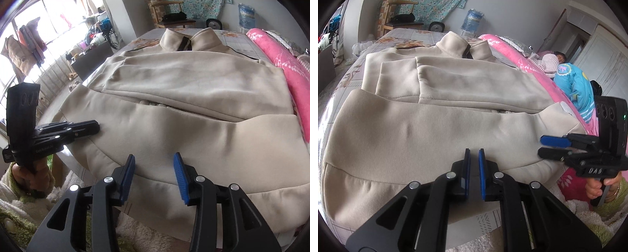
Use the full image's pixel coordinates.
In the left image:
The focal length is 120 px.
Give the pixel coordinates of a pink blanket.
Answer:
(291, 67)

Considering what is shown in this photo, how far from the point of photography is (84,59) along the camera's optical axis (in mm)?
1112

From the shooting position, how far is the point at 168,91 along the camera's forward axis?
0.169m

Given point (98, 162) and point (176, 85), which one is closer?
point (98, 162)

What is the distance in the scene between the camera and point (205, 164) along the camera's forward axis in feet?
0.374

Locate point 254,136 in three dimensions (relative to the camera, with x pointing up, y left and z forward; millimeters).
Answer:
(-9, -118, 103)

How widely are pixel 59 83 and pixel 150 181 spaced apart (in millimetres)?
2663

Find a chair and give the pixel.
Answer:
[177, 23]

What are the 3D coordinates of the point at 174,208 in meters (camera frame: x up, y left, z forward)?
(-0.081, -0.021, 0.100)

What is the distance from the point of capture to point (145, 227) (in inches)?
4.03

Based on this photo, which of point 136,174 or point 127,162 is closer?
point 127,162

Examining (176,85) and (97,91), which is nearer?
(176,85)

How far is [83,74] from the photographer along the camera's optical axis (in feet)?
4.078

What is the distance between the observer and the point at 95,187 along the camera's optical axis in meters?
0.066

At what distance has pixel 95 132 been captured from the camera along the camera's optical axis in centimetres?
16.9

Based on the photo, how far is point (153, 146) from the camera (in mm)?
137

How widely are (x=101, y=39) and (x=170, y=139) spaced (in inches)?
67.43

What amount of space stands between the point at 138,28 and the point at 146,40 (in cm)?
141.9

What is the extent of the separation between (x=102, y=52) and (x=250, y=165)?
1668mm
